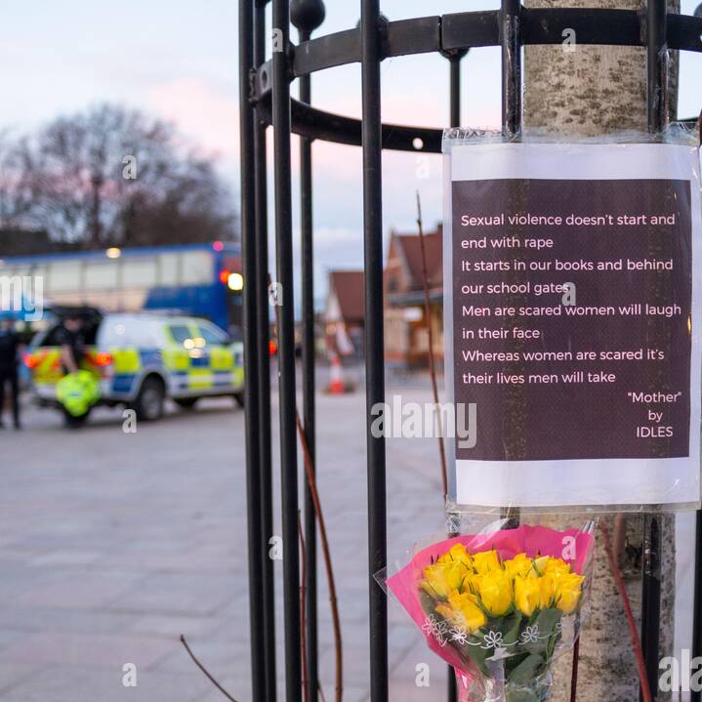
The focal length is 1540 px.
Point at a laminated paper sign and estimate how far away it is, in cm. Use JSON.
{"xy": [574, 324], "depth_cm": 125.6}
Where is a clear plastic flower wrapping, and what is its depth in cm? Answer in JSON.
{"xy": [504, 680], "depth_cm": 124.9}
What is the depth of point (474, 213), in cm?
125.5
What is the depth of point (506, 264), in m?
1.25
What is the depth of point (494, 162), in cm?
124.8
